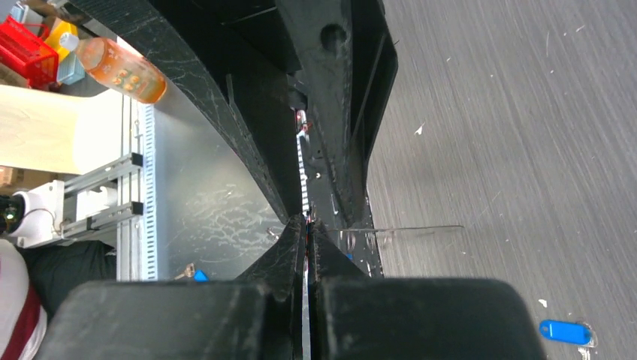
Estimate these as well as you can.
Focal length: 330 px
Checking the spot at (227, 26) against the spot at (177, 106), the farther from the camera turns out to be the spot at (177, 106).
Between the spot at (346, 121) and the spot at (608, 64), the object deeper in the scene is the spot at (608, 64).
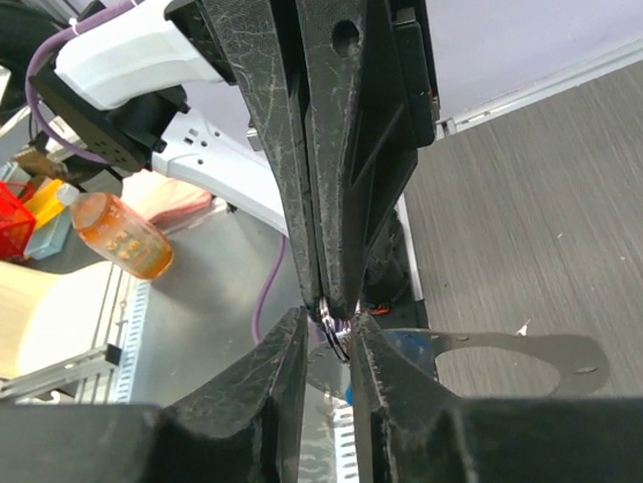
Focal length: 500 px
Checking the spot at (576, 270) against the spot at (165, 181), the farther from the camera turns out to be the spot at (165, 181).
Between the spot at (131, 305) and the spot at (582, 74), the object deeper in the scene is the spot at (131, 305).
